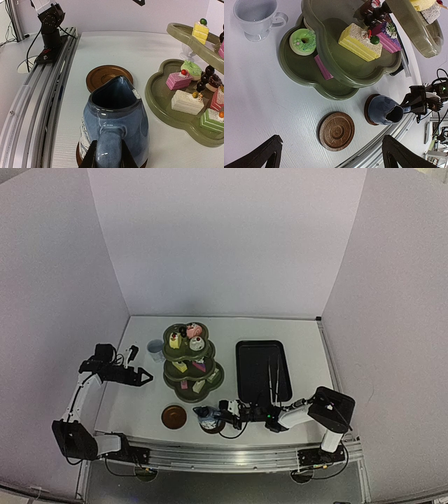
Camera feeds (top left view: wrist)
In this wrist-cam shot, is the white slice at 185,101 on the left or the right side of the fingers?
right
Tell me how far the end effector's fingertips are from the pink slice at 178,80. [metres] Just the number.
0.23
Going 0.2 m along the direction the fingers point: short of the white slice at 185,101 still? (Y/N)
N
How far am I from the small blue jug at 113,115, measured at the fingertips? [metres] Just the number.
0.03
